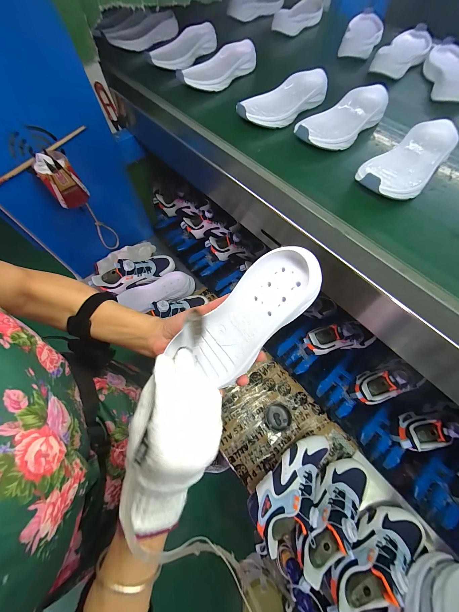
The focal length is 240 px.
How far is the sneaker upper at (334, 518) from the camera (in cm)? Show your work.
Opposite edges: (345, 459), (318, 589)
Physical span ≈ 24.6 cm
Span in pixels = √((345 − 318)² + (589 − 459)²) = 133 px
Distance from the camera = focal length × physical span / span in pixels = 240 × 24.6 / 133 = 44.4 cm
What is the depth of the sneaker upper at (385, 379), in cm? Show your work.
Opposite edges: (349, 397), (414, 369)
Physical span ≈ 17.6 cm
Span in pixels = √((414 − 349)² + (397 − 369)²) = 71 px
Distance from the camera = focal length × physical span / span in pixels = 240 × 17.6 / 71 = 59.5 cm
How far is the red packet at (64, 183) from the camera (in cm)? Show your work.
Opposite edges: (41, 152), (77, 208)
Physical span ≈ 14.1 cm
Span in pixels = √((77 − 41)² + (208 − 152)²) = 67 px
Distance from the camera = focal length × physical span / span in pixels = 240 × 14.1 / 67 = 50.5 cm
